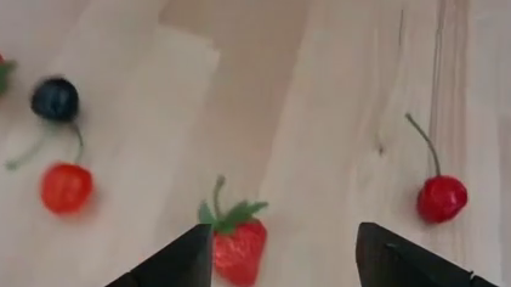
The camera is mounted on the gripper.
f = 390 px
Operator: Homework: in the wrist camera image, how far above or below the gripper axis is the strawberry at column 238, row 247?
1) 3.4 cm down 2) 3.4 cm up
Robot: 1
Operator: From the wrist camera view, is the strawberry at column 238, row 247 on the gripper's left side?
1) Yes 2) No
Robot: 1
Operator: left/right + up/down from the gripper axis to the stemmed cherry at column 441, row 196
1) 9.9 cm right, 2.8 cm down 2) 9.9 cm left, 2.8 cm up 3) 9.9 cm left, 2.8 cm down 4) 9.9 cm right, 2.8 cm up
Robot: 1
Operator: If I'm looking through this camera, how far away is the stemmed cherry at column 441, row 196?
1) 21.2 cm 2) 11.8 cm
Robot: 1
